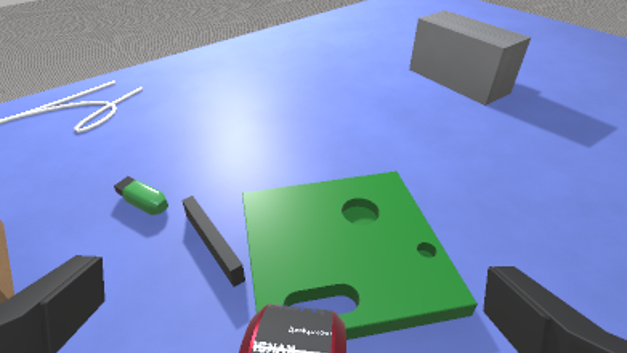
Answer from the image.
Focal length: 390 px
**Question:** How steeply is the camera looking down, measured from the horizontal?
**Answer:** Approximately 41°.

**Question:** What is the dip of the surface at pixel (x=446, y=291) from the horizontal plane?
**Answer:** Approximately 0°.

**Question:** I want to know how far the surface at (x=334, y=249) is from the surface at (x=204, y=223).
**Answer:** Approximately 9 cm.

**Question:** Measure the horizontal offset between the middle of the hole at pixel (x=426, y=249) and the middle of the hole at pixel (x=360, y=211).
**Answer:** Approximately 5 cm.

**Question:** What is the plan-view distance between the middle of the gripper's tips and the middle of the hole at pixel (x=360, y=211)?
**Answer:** Approximately 13 cm.

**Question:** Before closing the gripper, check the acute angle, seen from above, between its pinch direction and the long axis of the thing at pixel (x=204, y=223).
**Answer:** Approximately 54°.

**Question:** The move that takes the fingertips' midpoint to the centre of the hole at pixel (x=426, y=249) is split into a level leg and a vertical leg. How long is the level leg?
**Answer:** Approximately 12 cm.

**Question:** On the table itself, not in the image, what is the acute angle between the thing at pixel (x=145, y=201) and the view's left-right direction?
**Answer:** Approximately 30°.

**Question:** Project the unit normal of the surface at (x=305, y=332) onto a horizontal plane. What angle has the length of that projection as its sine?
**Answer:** Approximately 25°.

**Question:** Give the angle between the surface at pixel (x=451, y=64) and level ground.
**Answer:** Approximately 90°.

